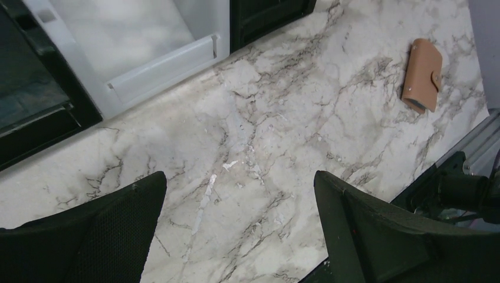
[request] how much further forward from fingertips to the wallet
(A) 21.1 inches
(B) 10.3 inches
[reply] B
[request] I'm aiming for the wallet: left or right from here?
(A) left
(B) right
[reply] B
